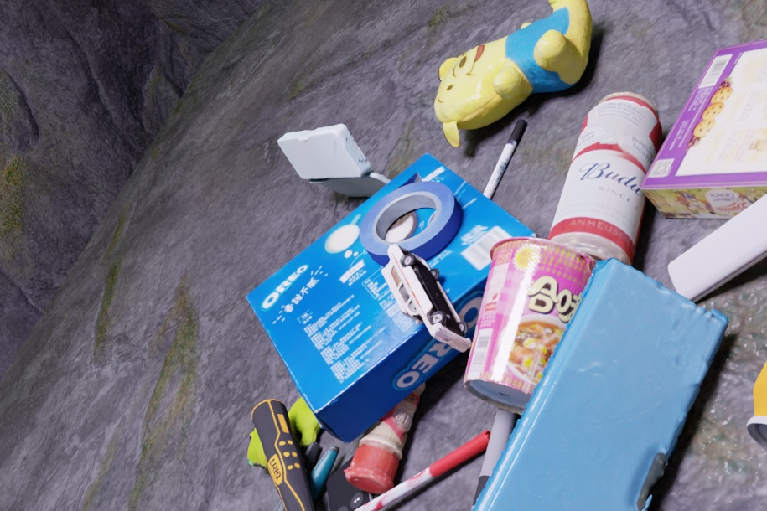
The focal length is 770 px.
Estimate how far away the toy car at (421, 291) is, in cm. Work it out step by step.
Opposite edges: (395, 244), (453, 348)
Real size ≈ 9.5 cm
Size in pixels = √((453 − 395)² + (348 − 244)²) = 119 px
Depth = focal length × real size / size in pixels = 770 × 9.5 / 119 = 61.5 cm
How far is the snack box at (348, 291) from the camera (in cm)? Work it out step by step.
Opposite edges: (300, 394), (513, 216)
Real size ≈ 25.6 cm
Size in pixels = √((513 − 300)² + (394 − 216)²) = 278 px
Depth = focal length × real size / size in pixels = 770 × 25.6 / 278 = 70.9 cm
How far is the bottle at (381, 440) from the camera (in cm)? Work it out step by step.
Opposite edges: (419, 386), (386, 491)
Real size ≈ 9.6 cm
Size in pixels = √((419 − 386)² + (491 − 386)²) = 110 px
Depth = focal length × real size / size in pixels = 770 × 9.6 / 110 = 67.2 cm
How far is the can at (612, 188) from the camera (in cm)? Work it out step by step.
Opposite edges: (635, 93), (587, 254)
Real size ≈ 13.6 cm
Size in pixels = √((635 − 587)² + (254 − 93)²) = 168 px
Depth = focal length × real size / size in pixels = 770 × 13.6 / 168 = 62.3 cm
